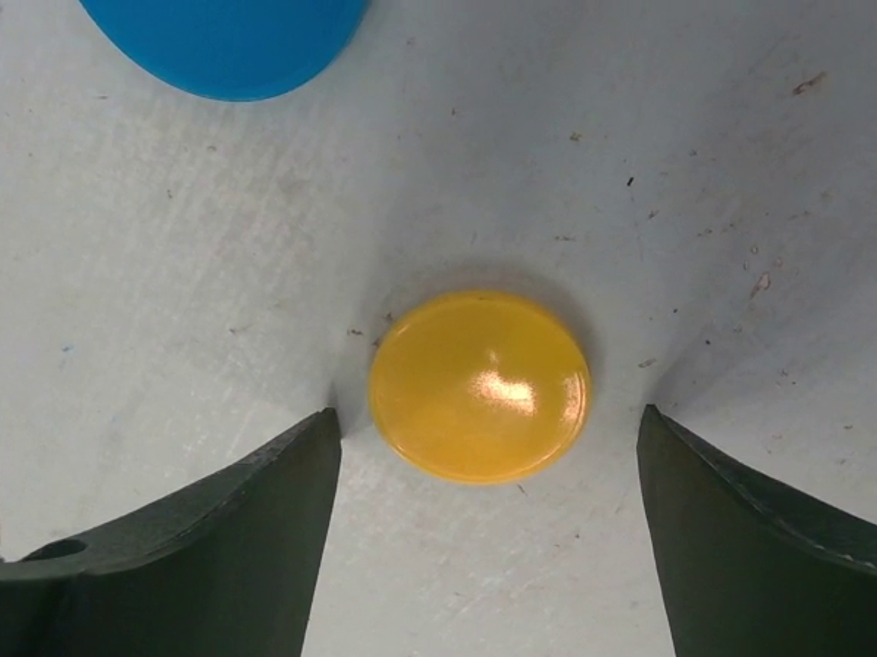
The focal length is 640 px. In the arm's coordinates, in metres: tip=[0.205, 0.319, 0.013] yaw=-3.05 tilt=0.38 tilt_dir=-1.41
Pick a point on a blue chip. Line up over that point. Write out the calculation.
Blue chip: at (234, 50)
Spot straight below the gripper: (487, 426)
Error right in the picture ~ -0.042 m
Error up in the picture ~ 0.080 m
Picture right, in the arm's axes = (cos(yaw), sin(yaw)) = (cos(-3.05), sin(-3.05)) = (-0.996, -0.091)
Picture up, in the arm's axes = (-sin(yaw), cos(yaw)) = (0.091, -0.996)
Move = error right * picture right + error up * picture up = -0.042 * (-0.996, -0.091) + 0.080 * (0.091, -0.996) = (0.049, -0.076) m
Goal = tip + move = (0.205, 0.319) + (0.049, -0.076) = (0.254, 0.243) m
Distance to move = sqrt(0.049**2 + (-0.076)**2) = 0.090 m
Lined up to begin with (within 0.02 m)? 0.090 >= 0.02, so no
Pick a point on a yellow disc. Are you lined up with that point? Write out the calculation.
Yellow disc: at (482, 391)
Spot straight below the gripper: (487, 426)
Error right in the picture ~ -0.001 m
Error up in the picture ~ 0.010 m
Picture right, in the arm's axes = (cos(yaw), sin(yaw)) = (cos(-3.05), sin(-3.05)) = (-0.996, -0.091)
Picture up, in the arm's axes = (-sin(yaw), cos(yaw)) = (0.091, -0.996)
Move = error right * picture right + error up * picture up = -0.001 * (-0.996, -0.091) + 0.010 * (0.091, -0.996) = (0.002, -0.010) m
Goal = tip + move = (0.205, 0.319) + (0.002, -0.010) = (0.207, 0.309) m
Distance to move = sqrt(0.002**2 + (-0.010)**2) = 0.010 m
Lined up (within 0.02 m)? 0.010 < 0.02, so yes
